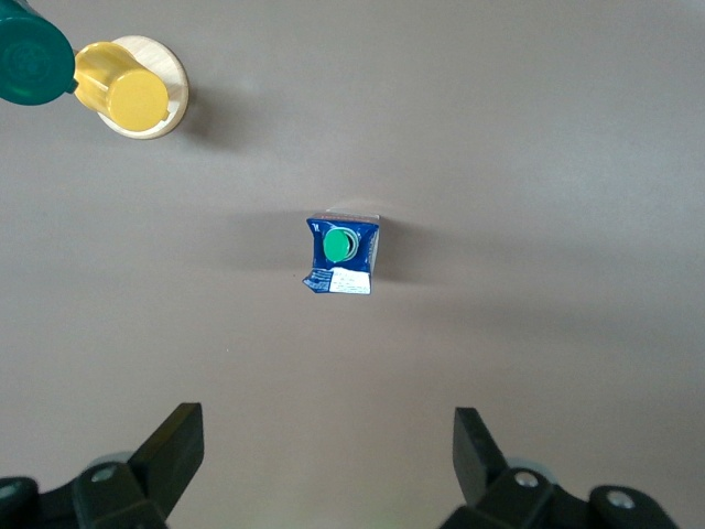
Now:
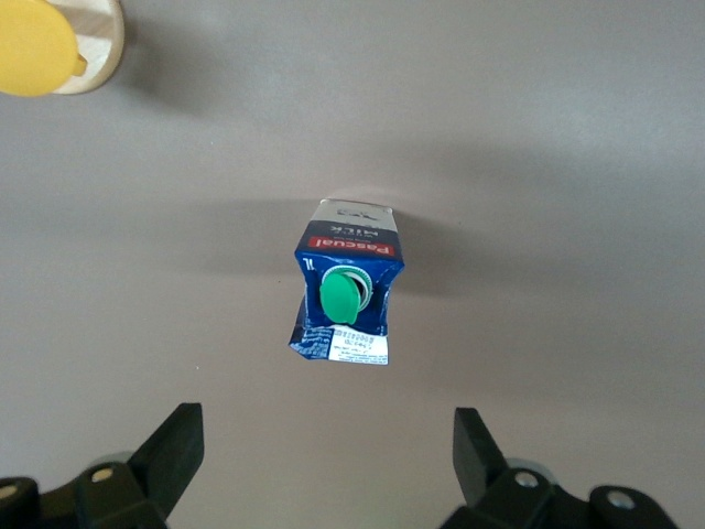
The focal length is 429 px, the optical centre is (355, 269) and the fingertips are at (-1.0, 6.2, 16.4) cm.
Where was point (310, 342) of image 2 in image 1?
[317, 279]
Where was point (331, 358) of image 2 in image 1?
[331, 291]
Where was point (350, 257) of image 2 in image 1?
[344, 223]
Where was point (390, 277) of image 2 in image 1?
[370, 233]
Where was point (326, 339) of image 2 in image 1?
[328, 279]
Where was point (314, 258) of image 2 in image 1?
[319, 223]
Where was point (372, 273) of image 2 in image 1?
[358, 232]
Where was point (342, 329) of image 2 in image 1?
[339, 271]
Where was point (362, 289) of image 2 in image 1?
[352, 242]
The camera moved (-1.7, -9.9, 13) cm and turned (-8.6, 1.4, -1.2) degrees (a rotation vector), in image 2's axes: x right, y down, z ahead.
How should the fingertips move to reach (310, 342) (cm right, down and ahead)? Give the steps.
Same point in image 1: (317, 279)
Lens distortion: small
Without the rotation = (317, 279) rotated by (8.6, -1.4, 1.2) degrees = (307, 213)
Disparity in y = 213 - 342 = -129 px
Pixels from centre = 213 - 269 = -56 px
Depth = (focal length * move down - pixels from centre * move ahead) / disparity = (429 * (-9.9) - (-56) * 13) / (-129) = (-4247.1 - (-728)) / (-129) = -3519.1 / (-129) = 27.3 cm
Right of the camera = (x - centre x) * depth / focal length = (310 - 355) * 27.3 / 429 = -2.9 cm
Down from the camera = (y - centre y) * depth / focal length = (342 - 269) * 27.3 / 429 = 4.6 cm
Offset = (right, down, depth) - fingertips = (-2.9, 4.6, 27.3) - (-1.0, 6.2, 16.4) = (-1.9, -1.6, 10.9) cm
Would the fingertips close on that exact spot? no
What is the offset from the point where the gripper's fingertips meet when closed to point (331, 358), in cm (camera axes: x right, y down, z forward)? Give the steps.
Same point in image 1: (331, 291)
Lens distortion: small
Without the rotation = (331, 291) rotated by (8.6, -1.4, 1.2) degrees = (321, 226)
Disparity in y = 226 - 358 = -132 px
Pixels from centre = 226 - 269 = -43 px
Depth = (focal length * move down - pixels from centre * move ahead) / disparity = (429 * (-9.9) - (-43) * 13) / (-132) = (-4247.1 - (-559)) / (-132) = -3688.1 / (-132) = 27.9 cm
Right of the camera = (x - centre x) * depth / focal length = (331 - 355) * 27.9 / 429 = -1.6 cm
Down from the camera = (y - centre y) * depth / focal length = (358 - 269) * 27.9 / 429 = 5.8 cm
Offset = (right, down, depth) - fingertips = (-1.6, 5.8, 27.9) - (-1.0, 6.2, 16.4) = (-0.6, -0.4, 11.5) cm
Would the fingertips close on that exact spot? no
